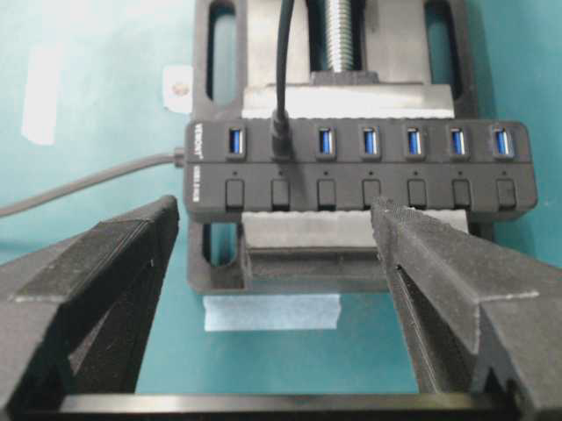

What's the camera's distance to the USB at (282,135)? 24.3 cm
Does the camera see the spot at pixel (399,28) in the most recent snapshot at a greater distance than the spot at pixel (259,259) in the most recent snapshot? Yes
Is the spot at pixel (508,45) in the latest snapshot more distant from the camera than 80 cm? No
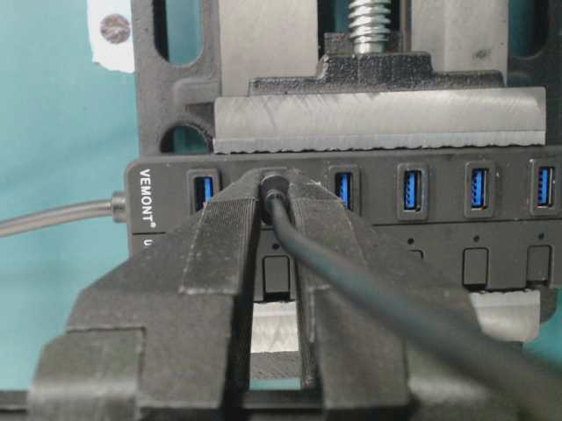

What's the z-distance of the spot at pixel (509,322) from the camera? 18.1 cm
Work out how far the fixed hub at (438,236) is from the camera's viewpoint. 17.5 cm
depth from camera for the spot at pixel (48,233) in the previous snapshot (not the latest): 30.5 cm
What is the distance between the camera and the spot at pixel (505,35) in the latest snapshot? 19.2 cm
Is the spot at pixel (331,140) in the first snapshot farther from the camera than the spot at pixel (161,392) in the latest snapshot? Yes
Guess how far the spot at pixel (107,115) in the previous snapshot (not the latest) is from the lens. 32.5 cm
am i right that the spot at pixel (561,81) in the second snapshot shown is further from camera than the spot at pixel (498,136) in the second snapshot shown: Yes
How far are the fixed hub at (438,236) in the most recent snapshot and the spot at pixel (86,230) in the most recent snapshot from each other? 13.2 cm
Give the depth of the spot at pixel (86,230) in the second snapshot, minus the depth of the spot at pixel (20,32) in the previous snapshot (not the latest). -11.7 cm
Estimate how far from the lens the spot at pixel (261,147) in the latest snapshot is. 16.9 cm
